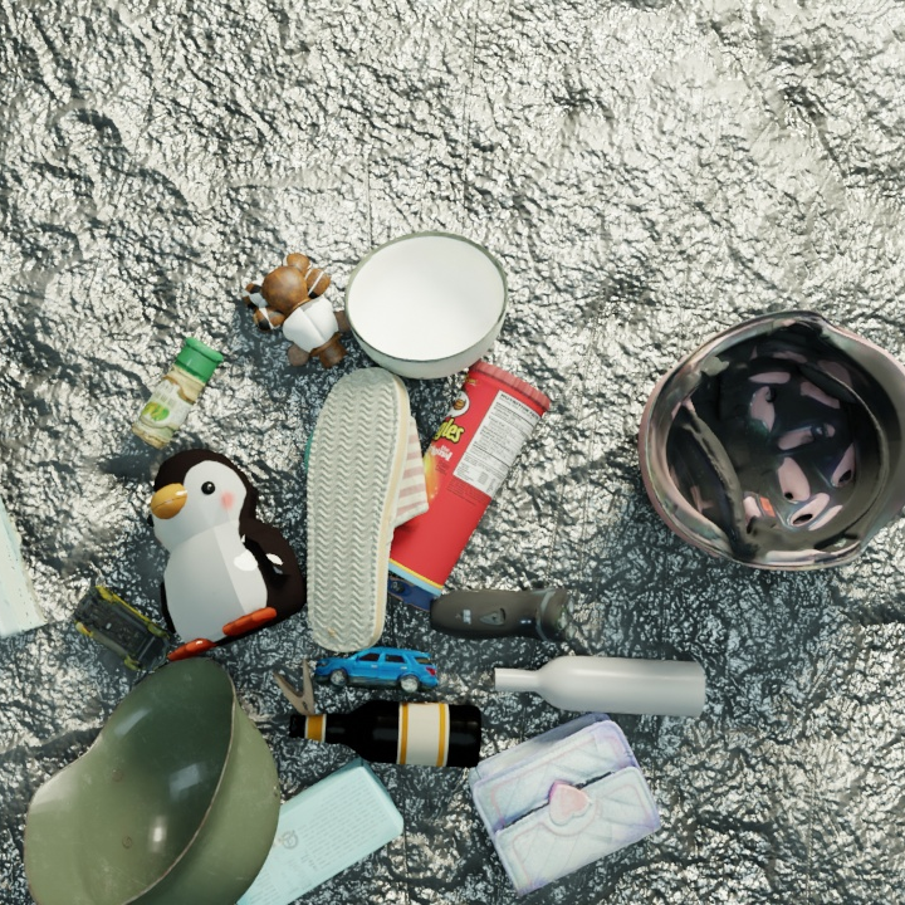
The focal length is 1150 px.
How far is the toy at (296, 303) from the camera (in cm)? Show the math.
Edge pixels: (270, 271), (338, 364)
Physical size ≈ 11.3 cm
Size in the image = √((338 - 270)² + (364 - 271)²) = 115 px
Depth = focal length × physical size / size in the image = 1150 × 11.3 / 115 = 113.0 cm
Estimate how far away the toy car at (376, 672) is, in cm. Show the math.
Edge pixels: (314, 662), (438, 674)
Physical size ≈ 12.0 cm
Size in the image = √((438 - 314)² + (674 - 662)²) = 125 px
Depth = focal length × physical size / size in the image = 1150 × 12.0 / 125 = 110.4 cm
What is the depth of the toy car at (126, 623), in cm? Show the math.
Edge pixels: (81, 599), (162, 659)
Physical size ≈ 9.9 cm
Size in the image = √((162 - 81)² + (659 - 599)²) = 101 px
Depth = focal length × physical size / size in the image = 1150 × 9.9 / 101 = 112.7 cm
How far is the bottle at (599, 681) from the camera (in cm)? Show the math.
Edge pixels: (493, 679), (706, 689)
Physical size ≈ 20.5 cm
Size in the image = √((706 - 493)² + (689 - 679)²) = 213 px
Depth = focal length × physical size / size in the image = 1150 × 20.5 / 213 = 110.7 cm
